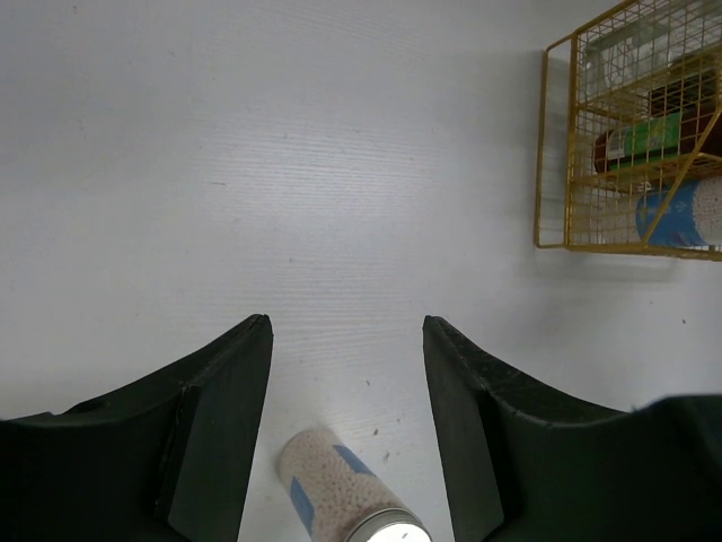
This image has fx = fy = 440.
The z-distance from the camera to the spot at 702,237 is 0.379 m.
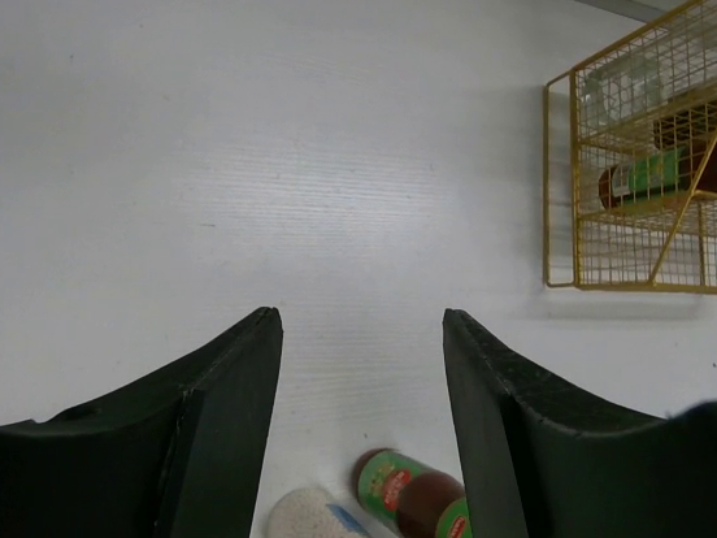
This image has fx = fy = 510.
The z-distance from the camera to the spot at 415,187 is 0.454 m.
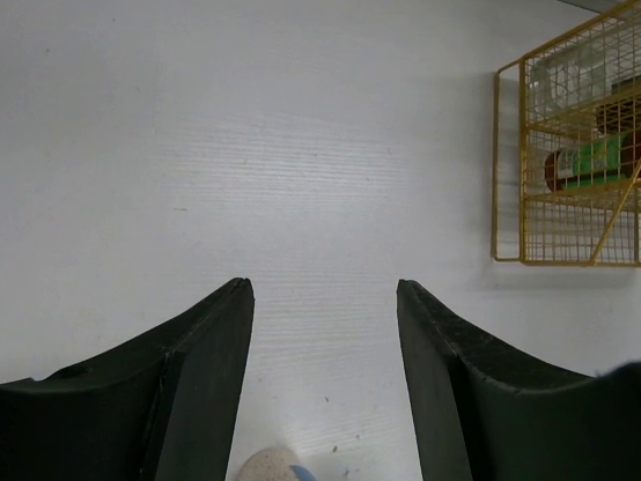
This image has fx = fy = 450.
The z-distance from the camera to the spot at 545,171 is 0.472 m.
